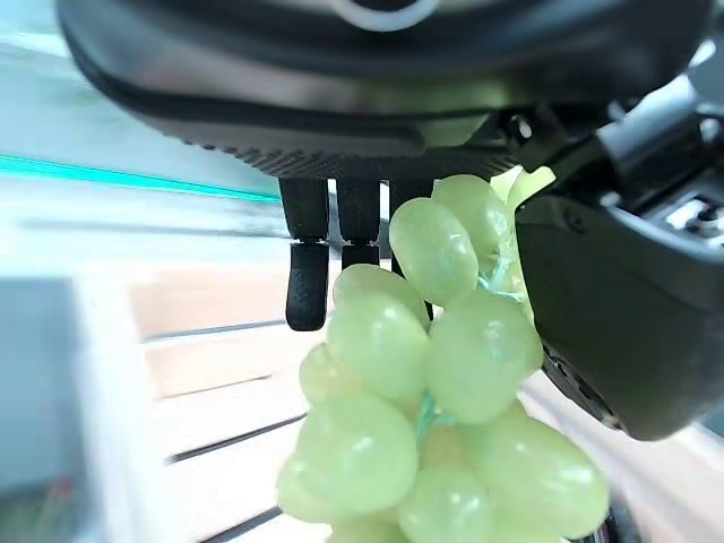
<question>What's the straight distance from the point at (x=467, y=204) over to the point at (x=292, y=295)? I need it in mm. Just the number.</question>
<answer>79</answer>
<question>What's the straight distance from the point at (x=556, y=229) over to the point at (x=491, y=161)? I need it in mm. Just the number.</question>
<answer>21</answer>
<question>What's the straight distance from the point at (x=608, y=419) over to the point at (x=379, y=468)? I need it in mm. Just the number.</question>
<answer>56</answer>
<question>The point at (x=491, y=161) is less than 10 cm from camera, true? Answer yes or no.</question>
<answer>Yes.</answer>
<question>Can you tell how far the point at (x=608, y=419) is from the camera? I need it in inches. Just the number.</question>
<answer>3.2</answer>
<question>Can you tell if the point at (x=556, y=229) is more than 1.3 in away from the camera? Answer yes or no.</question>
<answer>Yes.</answer>
